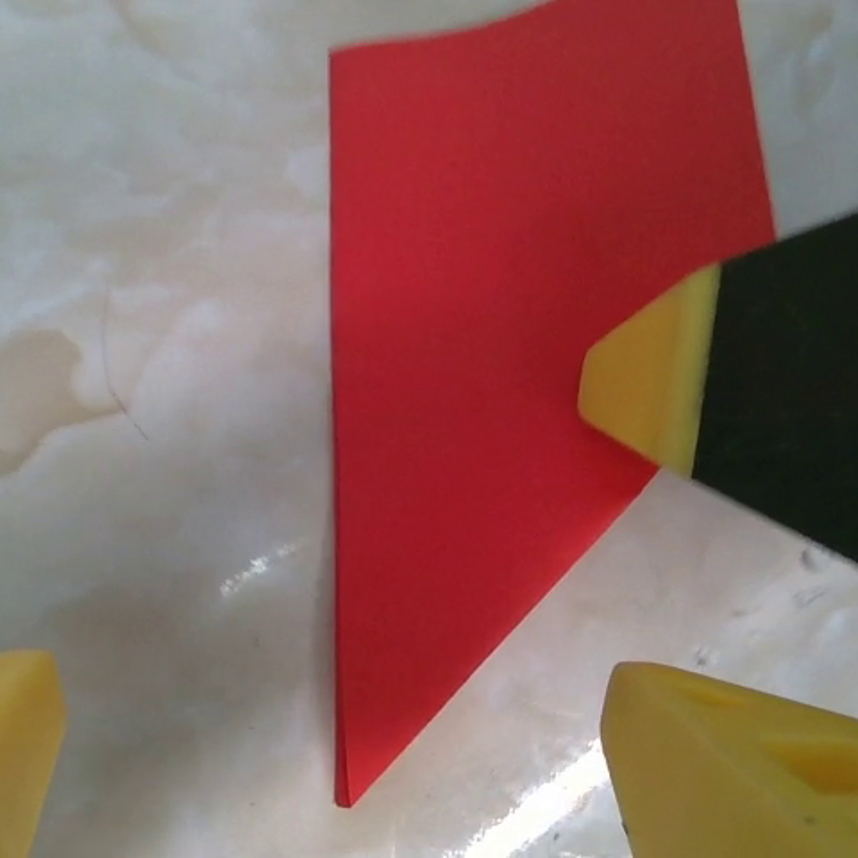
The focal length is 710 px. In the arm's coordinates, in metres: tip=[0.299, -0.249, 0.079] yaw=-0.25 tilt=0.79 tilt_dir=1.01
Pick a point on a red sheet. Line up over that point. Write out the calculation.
Red sheet: pixel (542, 165)
Going straight down, the gripper lands at: (250, 672)
Error right in the image ≈ 0.076 m
Error up in the image ≈ 0.135 m
Image right, in the arm's axes = (cos(yaw), sin(yaw)) = (cos(-0.25), sin(-0.25)) = (0.969, -0.247)
Image up, in the arm's axes = (-sin(yaw), cos(yaw)) = (0.247, 0.969)
Move = error right × image right + error up × image up = 0.076 × (0.969, -0.247) + 0.135 × (0.247, 0.969) = (0.107, 0.112) m
Target = tip + move = (0.299, -0.249) + (0.107, 0.112) = (0.406, -0.137) m
Distance to move = √(0.107² + 0.112²) = 0.155 m
Lined up before moving (within 0.02 m)? 0.155 ≥ 0.02, so no
